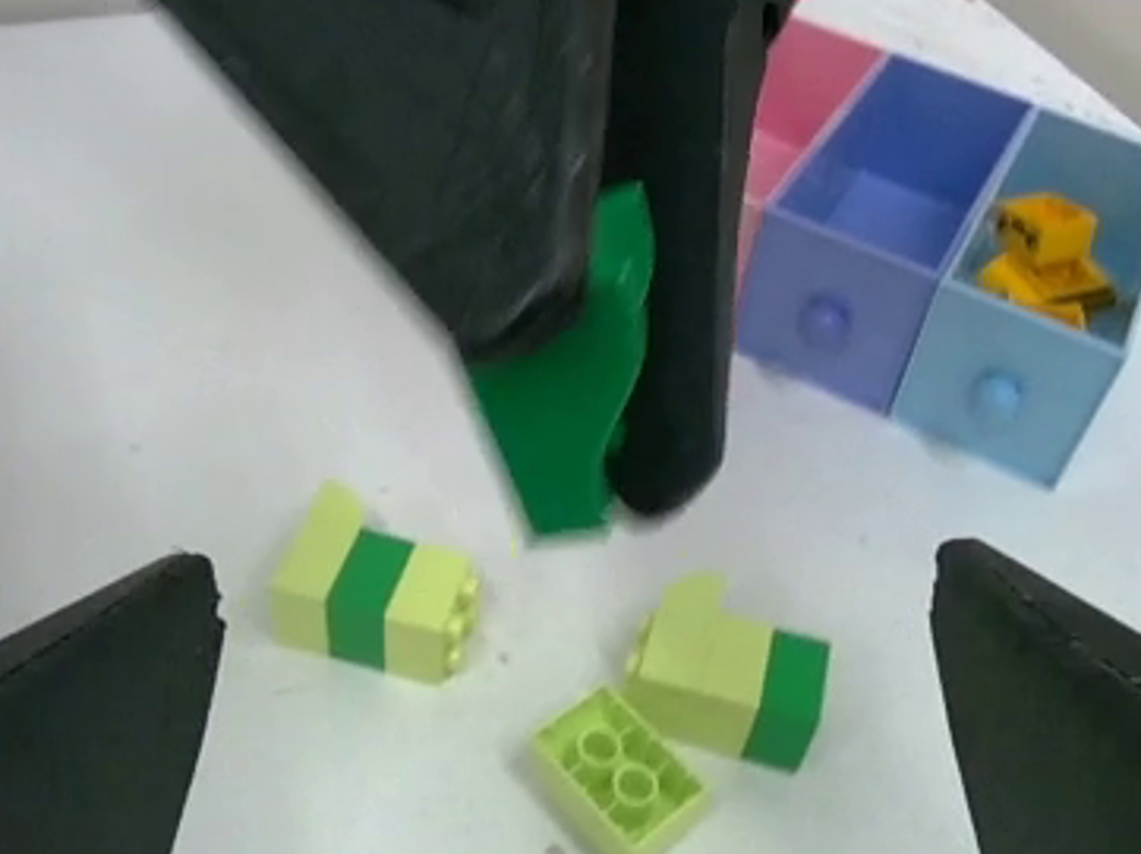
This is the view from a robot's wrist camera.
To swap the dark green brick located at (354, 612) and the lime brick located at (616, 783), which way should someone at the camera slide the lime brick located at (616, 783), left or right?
left
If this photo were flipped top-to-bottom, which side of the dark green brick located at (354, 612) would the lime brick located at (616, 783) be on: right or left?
right
